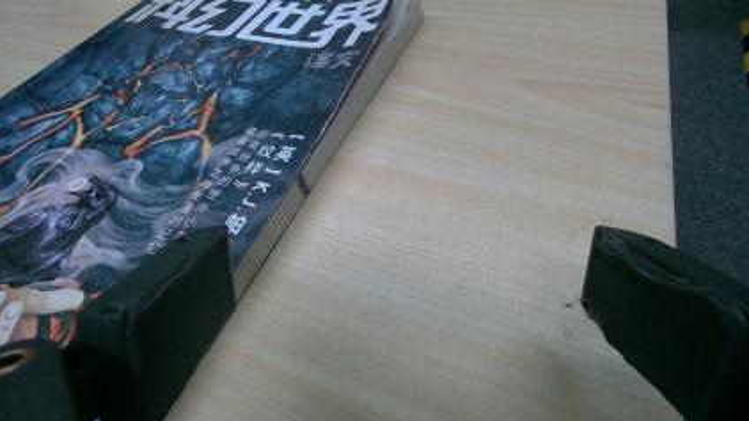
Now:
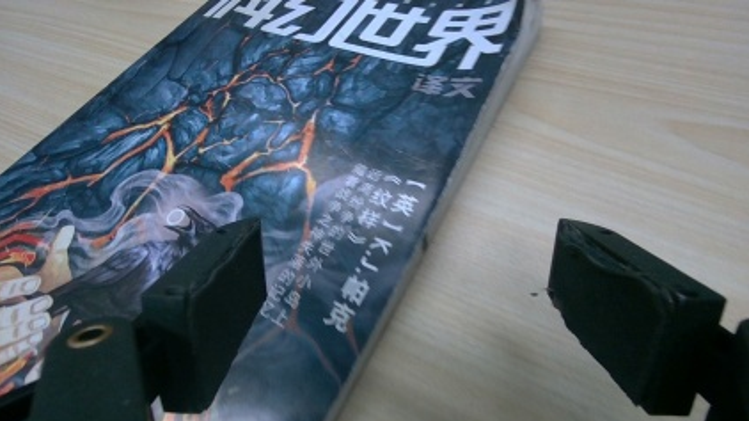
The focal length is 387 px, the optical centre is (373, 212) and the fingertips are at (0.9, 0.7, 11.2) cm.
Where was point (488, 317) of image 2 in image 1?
[357, 241]
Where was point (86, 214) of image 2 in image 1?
out of view
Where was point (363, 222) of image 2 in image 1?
[249, 171]
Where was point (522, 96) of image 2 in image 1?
[404, 70]
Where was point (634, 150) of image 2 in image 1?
[493, 103]
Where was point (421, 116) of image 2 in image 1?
[308, 85]
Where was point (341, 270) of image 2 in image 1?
[224, 210]
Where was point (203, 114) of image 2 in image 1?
[114, 99]
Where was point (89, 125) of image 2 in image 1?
[2, 115]
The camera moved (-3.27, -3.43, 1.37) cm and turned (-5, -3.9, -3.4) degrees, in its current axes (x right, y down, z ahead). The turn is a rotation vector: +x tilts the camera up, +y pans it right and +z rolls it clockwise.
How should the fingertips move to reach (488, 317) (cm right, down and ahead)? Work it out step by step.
Match in image 1: (357, 241)
Lens distortion: small
With the camera's turn undone = (357, 241) rotated by (5, 3.9, 3.4) degrees = (383, 207)
Disparity in y = 207 - 317 = -110 px
Pixels from centre = 207 - 212 = -5 px
Depth = (focal length · move down - pixels from centre · move ahead) / disparity = (387 · (-3.43) - (-5) · 1.37) / (-110) = (-1327.41 - (-6.85)) / (-110) = -1320.56 / (-110) = 12.0 cm
Right of the camera = (x - centre x) · depth / focal length = (488 - 373) · 12.0 / 387 = 3.6 cm
Down from the camera = (y - centre y) · depth / focal length = (317 - 212) · 12.0 / 387 = 3.3 cm
Offset = (right, down, depth) - fingertips = (3.6, 3.3, 12.0) - (0.9, 0.7, 11.2) = (2.7, 2.6, 0.8) cm
If I closed now, would that point be between the fingertips? no
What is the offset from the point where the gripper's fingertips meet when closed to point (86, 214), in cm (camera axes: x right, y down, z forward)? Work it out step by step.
Match in image 1: out of view, so can't triangulate
Estimated depth ≈ 15.8 cm
Right of the camera ≈ -11.9 cm
Down from the camera ≈ 0.1 cm
Offset = (right, down, depth) - fingertips = (-11.9, 0.1, 15.8) - (0.9, 0.7, 11.2) = (-12.8, -0.6, 4.6) cm
If I closed now, would that point be between the fingertips? no
